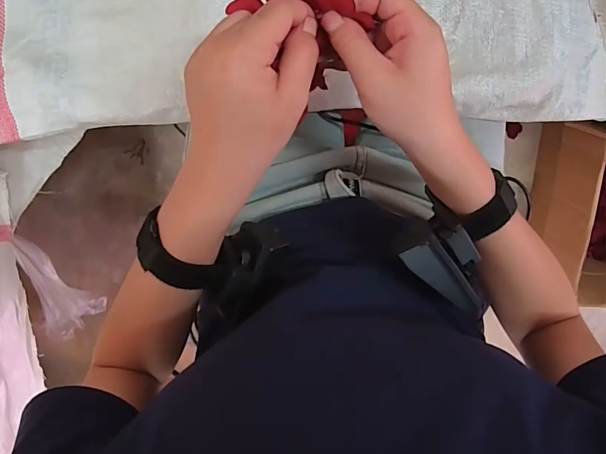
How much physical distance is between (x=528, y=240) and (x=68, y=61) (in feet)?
1.298

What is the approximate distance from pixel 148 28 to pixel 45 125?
135mm

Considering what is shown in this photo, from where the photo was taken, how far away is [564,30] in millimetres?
330

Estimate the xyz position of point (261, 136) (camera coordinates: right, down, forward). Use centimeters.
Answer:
(-2.1, -4.6, 22.7)

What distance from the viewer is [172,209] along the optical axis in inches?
10.33

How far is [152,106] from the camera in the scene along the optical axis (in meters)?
0.363

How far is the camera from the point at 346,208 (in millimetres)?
374

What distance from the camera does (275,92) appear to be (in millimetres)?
219

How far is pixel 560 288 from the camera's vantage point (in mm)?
291

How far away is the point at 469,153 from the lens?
257 millimetres

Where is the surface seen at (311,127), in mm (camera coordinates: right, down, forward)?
(8, -95, 425)

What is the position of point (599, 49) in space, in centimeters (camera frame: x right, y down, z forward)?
(28.0, -17.6, 33.7)

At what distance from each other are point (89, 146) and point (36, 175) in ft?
1.389

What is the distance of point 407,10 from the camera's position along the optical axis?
217mm

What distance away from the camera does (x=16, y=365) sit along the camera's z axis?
71.6 cm
